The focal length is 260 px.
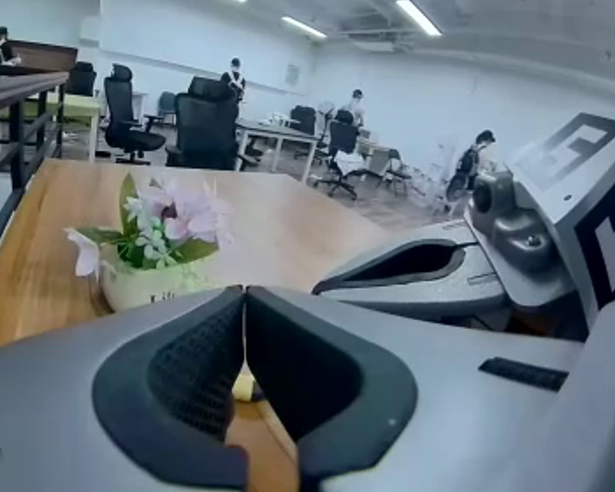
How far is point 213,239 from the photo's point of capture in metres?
0.274

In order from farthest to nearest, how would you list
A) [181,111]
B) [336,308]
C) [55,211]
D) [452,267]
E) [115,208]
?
[181,111], [115,208], [55,211], [452,267], [336,308]

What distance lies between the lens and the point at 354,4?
393.4cm

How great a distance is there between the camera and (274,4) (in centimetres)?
390.5

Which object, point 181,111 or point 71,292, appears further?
point 181,111

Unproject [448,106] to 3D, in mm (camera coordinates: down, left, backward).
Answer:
(-2503, -2917, -4634)

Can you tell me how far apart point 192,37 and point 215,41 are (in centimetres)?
50.8

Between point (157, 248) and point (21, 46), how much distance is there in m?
5.660

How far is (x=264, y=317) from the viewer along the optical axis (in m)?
0.102

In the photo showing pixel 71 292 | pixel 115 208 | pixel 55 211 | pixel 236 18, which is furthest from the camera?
pixel 236 18

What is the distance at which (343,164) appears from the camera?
4.005 meters

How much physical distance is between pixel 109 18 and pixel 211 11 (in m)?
2.138

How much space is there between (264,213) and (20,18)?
567.4 cm

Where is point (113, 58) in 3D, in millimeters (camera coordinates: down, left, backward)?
(-3285, 3492, -3144)

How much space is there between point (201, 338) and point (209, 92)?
211.7cm

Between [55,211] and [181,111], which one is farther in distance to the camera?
[181,111]

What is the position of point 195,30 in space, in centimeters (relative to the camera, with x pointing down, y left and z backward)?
(-423.5, 208.6, -377.6)

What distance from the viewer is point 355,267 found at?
0.594 feet

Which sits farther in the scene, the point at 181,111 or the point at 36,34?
the point at 36,34

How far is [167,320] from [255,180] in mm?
1014

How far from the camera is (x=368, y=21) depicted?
4539 mm

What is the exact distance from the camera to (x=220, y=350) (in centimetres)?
9.6

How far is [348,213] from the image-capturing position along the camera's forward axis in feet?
3.319
